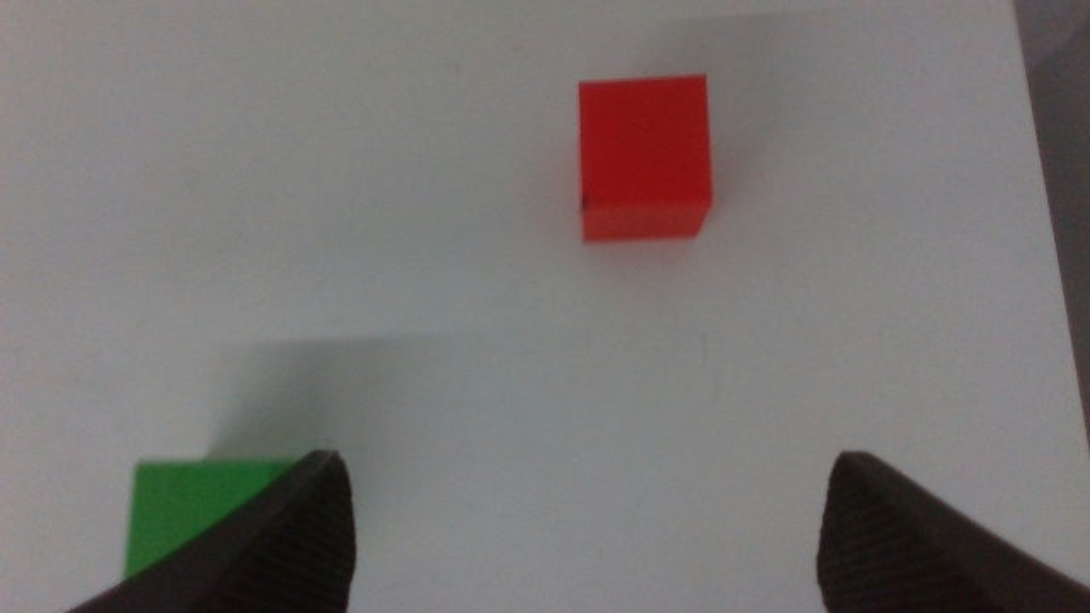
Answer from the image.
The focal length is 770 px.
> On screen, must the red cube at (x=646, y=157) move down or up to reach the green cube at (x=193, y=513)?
down
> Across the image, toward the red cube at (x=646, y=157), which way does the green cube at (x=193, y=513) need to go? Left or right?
right
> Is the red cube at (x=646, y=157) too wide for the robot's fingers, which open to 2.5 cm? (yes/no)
Yes
